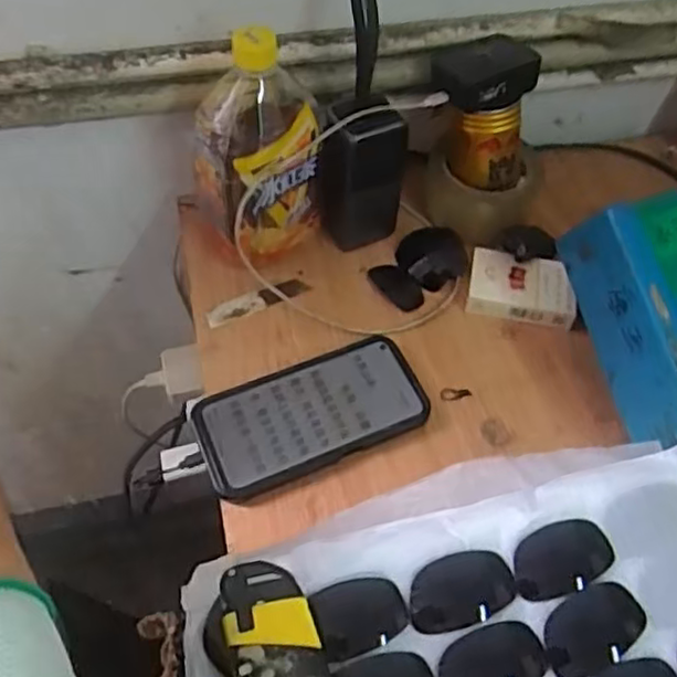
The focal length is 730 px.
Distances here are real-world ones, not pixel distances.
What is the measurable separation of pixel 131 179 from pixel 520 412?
1.306ft

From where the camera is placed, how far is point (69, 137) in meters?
0.613

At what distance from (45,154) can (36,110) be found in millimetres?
73

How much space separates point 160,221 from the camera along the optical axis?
0.721m

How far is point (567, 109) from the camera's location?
2.385 feet

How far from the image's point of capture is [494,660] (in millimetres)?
385

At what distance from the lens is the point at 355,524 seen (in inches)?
15.97

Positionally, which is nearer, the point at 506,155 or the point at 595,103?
the point at 506,155

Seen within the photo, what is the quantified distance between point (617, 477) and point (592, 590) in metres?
0.066

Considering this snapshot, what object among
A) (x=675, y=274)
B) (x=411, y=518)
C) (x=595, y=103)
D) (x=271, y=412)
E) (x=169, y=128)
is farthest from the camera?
(x=595, y=103)

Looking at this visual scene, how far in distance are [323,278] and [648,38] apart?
37.8cm

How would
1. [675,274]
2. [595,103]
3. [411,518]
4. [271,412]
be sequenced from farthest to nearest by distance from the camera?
[595,103], [271,412], [675,274], [411,518]

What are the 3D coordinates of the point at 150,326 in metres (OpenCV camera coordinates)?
(-0.216, -0.015, 0.855)

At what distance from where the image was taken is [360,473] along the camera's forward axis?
0.532 m

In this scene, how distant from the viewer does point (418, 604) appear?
0.393 metres

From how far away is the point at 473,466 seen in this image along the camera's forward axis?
42.7cm

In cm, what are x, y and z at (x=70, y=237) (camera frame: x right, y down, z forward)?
(-25.8, -9.8, 71.2)

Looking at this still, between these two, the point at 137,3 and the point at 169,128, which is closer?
the point at 137,3

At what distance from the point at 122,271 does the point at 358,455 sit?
0.370m

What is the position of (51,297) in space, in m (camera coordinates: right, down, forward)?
(-0.303, -0.044, 0.787)

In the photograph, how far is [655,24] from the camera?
64.6 centimetres

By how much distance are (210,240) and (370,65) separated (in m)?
0.212
